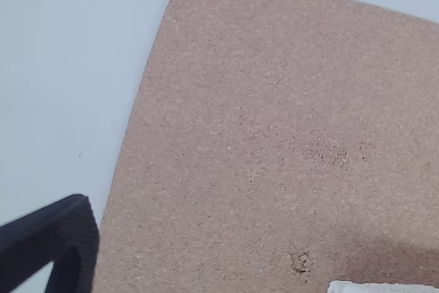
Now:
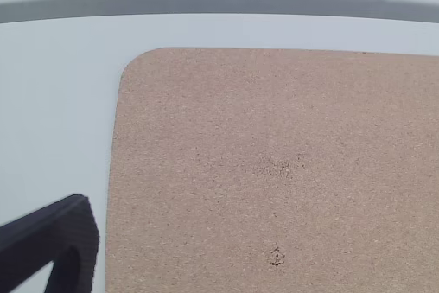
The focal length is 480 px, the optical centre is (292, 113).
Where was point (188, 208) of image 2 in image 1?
[214, 182]
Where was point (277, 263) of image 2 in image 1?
[303, 270]
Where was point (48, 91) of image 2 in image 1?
[82, 3]
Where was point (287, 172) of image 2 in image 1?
[342, 161]
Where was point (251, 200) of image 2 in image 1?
[292, 187]
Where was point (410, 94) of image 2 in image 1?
out of view
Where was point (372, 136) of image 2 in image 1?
out of view
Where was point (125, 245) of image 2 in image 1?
[129, 211]
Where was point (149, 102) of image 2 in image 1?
[196, 38]
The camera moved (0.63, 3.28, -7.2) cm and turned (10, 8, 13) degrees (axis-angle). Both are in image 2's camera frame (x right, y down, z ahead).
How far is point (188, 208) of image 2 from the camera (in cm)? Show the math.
Match in image 1: (214, 182)
Lens distortion: too large to triangulate
Estimated depth ≈ 32.9 cm
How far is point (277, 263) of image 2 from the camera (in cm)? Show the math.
Match in image 1: (303, 270)
Lens distortion: too large to triangulate
Estimated depth ≈ 31.7 cm
